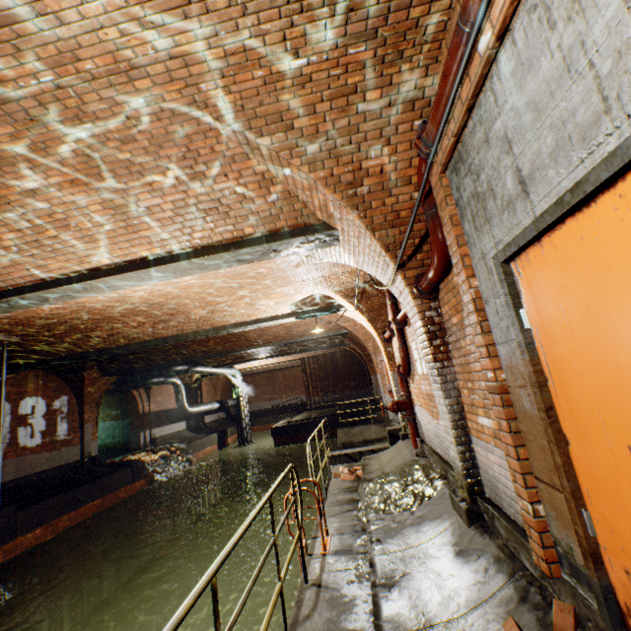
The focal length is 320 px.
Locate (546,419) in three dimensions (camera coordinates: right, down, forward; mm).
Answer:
(1428, 642, 1948)

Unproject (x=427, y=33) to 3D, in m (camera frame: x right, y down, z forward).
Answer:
(0.89, -2.24, 2.50)

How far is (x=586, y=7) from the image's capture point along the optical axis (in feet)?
4.02

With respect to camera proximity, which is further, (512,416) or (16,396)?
(16,396)

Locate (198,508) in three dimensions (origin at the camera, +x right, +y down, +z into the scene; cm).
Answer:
(-716, 1181, 1933)

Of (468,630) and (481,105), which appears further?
(468,630)

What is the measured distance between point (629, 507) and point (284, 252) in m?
4.37

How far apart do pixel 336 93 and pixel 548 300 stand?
8.07 feet

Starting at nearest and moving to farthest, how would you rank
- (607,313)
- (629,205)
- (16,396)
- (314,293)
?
(629,205)
(607,313)
(314,293)
(16,396)

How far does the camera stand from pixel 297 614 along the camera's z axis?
3223mm

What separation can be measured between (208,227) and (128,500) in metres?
15.2

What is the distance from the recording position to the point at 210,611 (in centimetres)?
1188

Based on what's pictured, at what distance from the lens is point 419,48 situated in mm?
2607

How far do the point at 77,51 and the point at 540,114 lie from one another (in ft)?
9.84

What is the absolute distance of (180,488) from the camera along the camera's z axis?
17.9m

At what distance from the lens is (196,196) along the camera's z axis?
12.4ft

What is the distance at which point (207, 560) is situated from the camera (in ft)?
50.0

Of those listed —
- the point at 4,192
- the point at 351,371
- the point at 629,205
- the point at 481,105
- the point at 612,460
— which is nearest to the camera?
the point at 629,205

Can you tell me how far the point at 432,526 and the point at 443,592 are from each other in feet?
3.70

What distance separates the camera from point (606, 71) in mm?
1192

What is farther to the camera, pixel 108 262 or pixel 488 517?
pixel 108 262

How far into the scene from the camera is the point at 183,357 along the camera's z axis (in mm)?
14695

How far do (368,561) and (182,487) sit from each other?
17.8 metres
